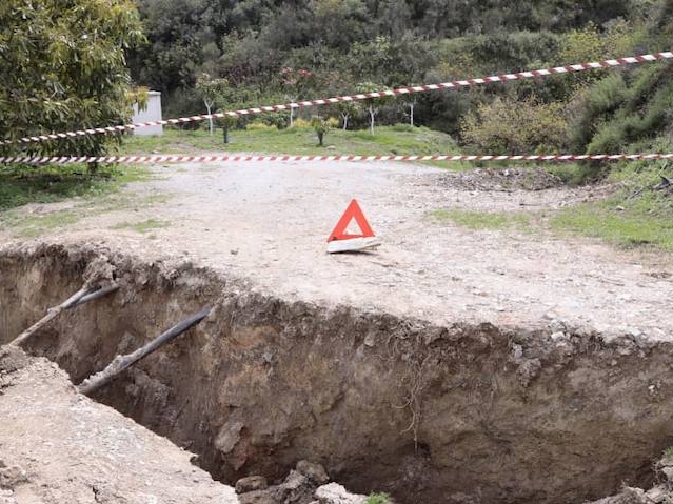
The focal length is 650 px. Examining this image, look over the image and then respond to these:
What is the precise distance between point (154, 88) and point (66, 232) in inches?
1212

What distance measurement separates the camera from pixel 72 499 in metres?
4.50

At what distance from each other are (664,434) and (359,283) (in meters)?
2.62

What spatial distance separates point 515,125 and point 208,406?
40.5 feet

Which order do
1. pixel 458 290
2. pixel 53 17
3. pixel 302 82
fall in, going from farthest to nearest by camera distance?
pixel 302 82 > pixel 53 17 > pixel 458 290

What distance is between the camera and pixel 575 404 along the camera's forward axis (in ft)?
15.8

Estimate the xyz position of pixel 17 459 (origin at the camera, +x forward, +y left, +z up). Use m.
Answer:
(4.80, 2.48, -1.61)

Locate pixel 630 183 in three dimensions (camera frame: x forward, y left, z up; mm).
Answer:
(9890, -4206, 985)

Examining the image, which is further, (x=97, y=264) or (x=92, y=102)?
(x=92, y=102)

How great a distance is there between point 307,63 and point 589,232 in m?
28.2

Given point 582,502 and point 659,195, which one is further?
point 659,195

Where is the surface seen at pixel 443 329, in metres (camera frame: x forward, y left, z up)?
(5.12, -0.81, -0.61)

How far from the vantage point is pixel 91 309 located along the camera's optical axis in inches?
287

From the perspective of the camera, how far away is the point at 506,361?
5.00m

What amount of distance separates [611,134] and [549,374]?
29.4ft

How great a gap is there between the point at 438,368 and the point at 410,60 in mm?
28858

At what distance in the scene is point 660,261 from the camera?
6.29 m

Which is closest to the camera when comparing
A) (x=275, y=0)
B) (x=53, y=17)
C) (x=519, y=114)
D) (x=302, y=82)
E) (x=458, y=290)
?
(x=458, y=290)

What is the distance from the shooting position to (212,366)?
20.2ft

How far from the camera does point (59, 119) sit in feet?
38.0

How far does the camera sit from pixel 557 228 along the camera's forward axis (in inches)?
312

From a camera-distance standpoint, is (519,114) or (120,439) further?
(519,114)

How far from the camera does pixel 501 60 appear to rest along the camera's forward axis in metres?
31.6
